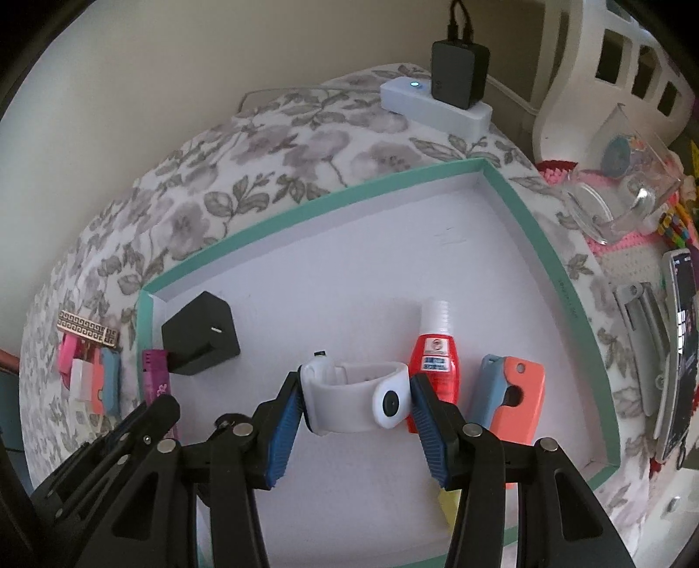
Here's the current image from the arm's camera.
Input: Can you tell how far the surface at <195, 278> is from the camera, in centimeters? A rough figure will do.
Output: That's 19 cm.
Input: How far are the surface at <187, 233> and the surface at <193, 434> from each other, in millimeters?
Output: The distance is about 185 mm.
